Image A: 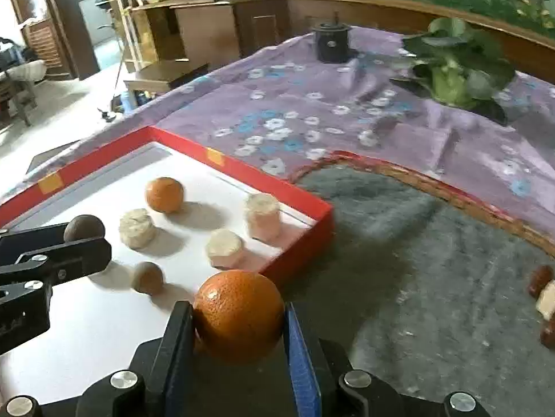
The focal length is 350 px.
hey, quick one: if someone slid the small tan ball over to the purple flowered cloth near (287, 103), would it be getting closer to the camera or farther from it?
Farther
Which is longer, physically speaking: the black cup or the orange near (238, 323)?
The black cup
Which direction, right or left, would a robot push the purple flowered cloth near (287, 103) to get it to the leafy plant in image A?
Right
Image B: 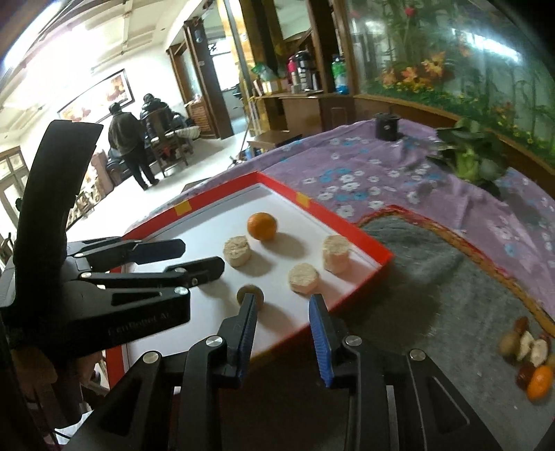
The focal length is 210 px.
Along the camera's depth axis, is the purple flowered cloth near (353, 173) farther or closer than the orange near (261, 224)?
Farther
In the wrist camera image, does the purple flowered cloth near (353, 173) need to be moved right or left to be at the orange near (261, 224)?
Left
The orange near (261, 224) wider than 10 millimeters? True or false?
True
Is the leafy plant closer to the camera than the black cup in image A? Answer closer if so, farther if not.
Closer
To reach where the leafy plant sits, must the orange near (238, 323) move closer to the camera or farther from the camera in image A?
Farther
